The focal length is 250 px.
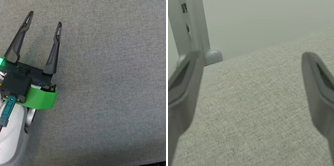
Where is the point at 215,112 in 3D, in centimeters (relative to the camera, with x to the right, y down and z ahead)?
(-3.0, 2.4, 21.3)

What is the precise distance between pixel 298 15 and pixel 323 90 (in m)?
0.615

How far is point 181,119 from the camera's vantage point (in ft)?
0.269

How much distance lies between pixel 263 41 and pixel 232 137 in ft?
1.633

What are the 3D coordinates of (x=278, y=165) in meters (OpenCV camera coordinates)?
(0.017, 0.051, 0.164)

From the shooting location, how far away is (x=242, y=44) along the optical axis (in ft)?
2.085

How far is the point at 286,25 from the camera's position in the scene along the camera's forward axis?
665 mm

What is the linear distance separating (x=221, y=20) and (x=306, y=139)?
454 millimetres

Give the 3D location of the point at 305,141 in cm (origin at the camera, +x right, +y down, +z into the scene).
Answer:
(3.8, 4.0, 17.7)

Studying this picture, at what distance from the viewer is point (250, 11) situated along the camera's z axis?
1.959 feet

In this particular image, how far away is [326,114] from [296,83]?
0.151 metres

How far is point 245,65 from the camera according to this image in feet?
0.923

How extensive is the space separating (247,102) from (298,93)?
46 mm

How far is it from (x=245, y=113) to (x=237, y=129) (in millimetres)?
18

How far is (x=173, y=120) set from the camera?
0.251ft

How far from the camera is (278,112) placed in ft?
0.669

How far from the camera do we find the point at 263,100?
220 millimetres

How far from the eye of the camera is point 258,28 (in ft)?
2.079
